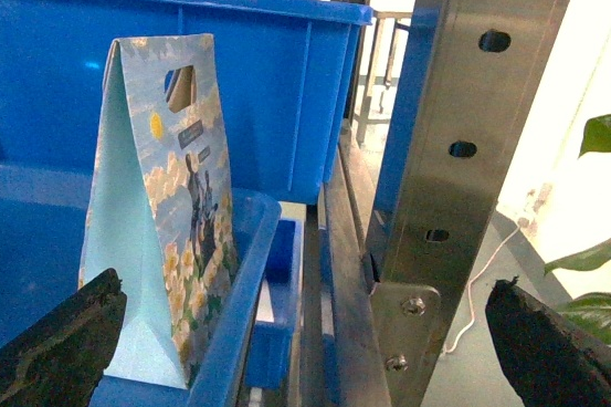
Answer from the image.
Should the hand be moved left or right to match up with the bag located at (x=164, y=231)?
Left.

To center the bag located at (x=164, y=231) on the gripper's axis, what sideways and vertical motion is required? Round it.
Left: 0.05 m, down: 0.04 m.

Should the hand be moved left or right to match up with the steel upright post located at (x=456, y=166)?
Right.

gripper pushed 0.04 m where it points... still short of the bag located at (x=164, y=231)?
Yep.

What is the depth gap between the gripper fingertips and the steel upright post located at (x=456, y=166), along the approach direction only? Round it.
About 0.11 m.

